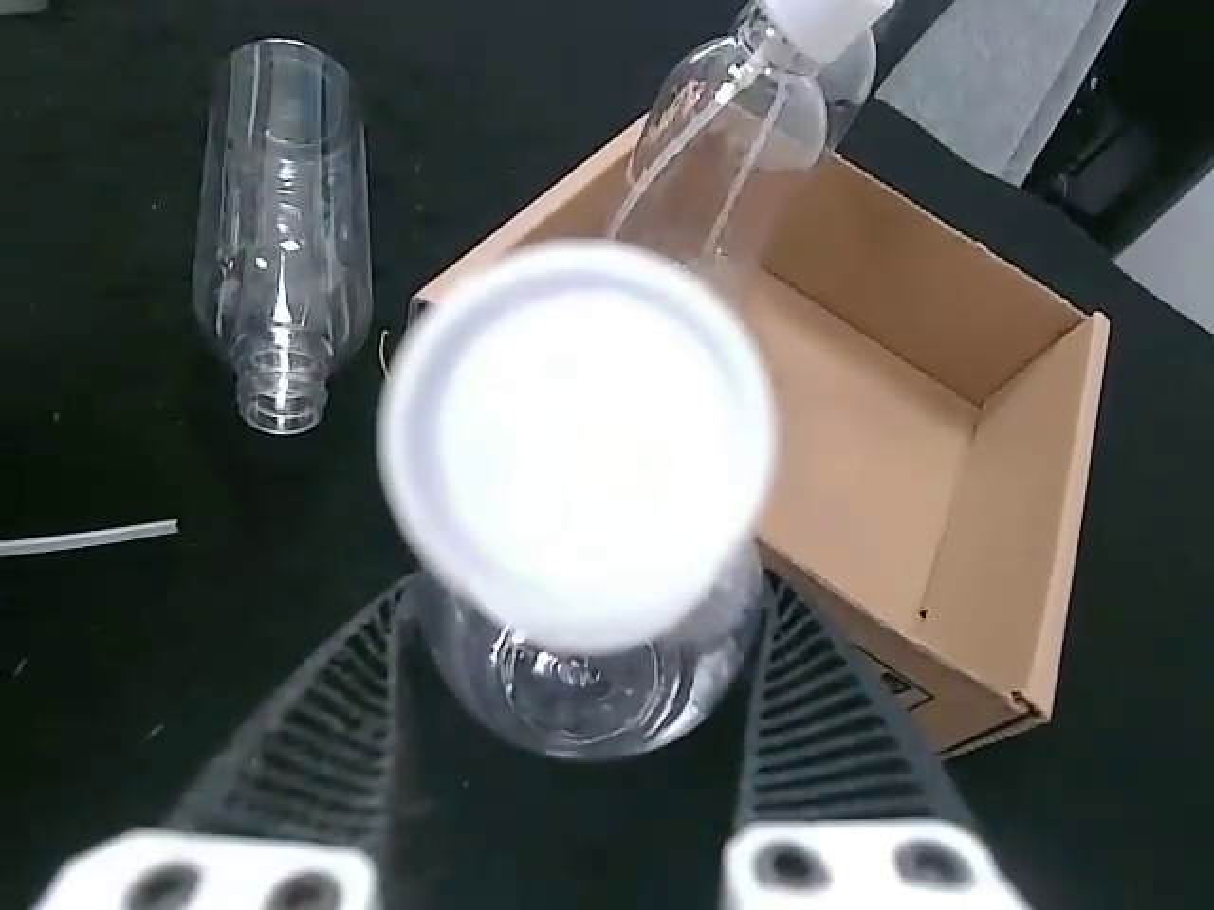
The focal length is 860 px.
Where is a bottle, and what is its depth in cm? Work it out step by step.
Pixel: (285, 237)
Edges: (198, 236), (368, 236)
Span in pixels = 368 - 198 = 170 px
Actual span ≈ 3.9 cm
Depth = focal length * actual span / span in pixels = 860 * 3.9 / 170 = 19.7 cm
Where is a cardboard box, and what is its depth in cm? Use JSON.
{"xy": [938, 380], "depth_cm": 28.9}
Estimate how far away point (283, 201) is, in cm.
20.3
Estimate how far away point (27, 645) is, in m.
0.169
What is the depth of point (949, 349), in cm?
29.3
